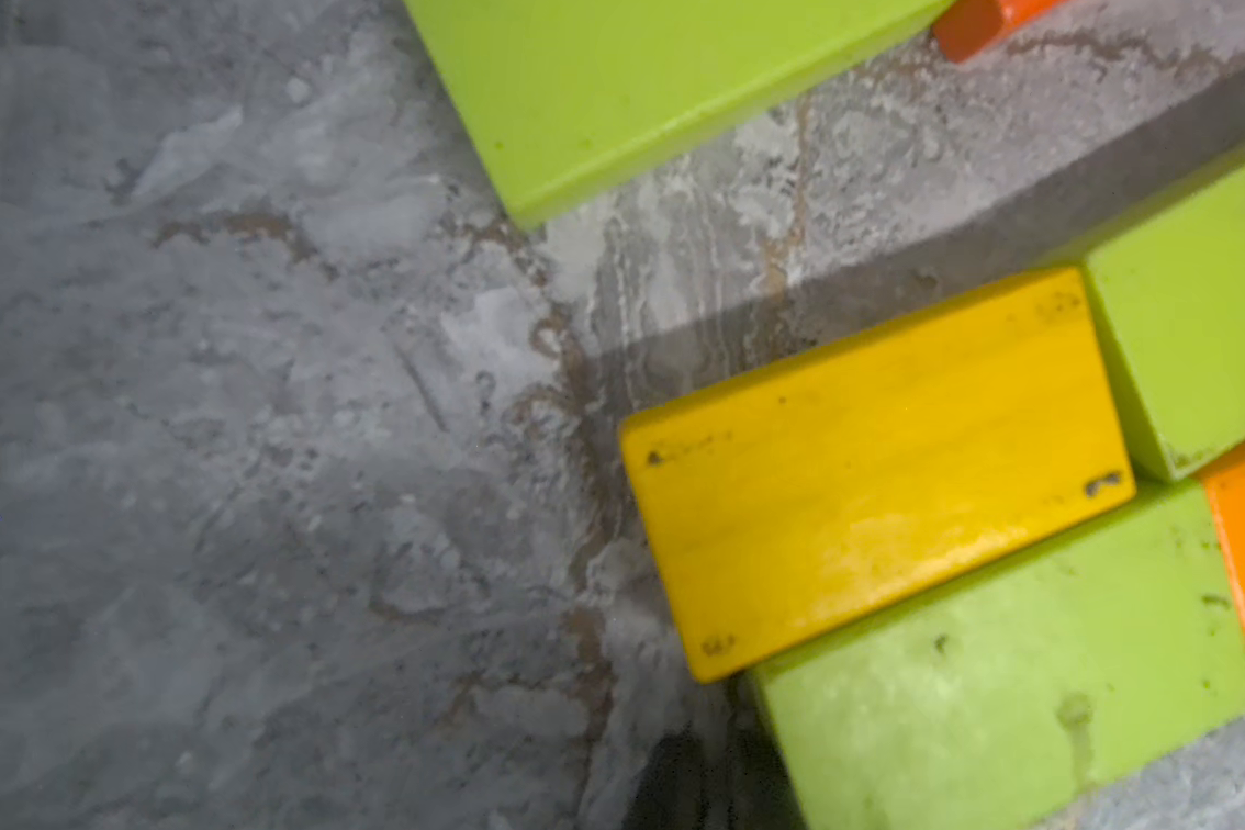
Does the yellow brick located at (922,446) stretch wider than 4 centimetres? Write 1 for yes and 0 for no.
Answer:
0
Roughly how long would you say the yellow brick located at (922,446) is? A rough figure will do. Reply in plain English.
Answer:
I'd put the yellow brick located at (922,446) at 5 centimetres.
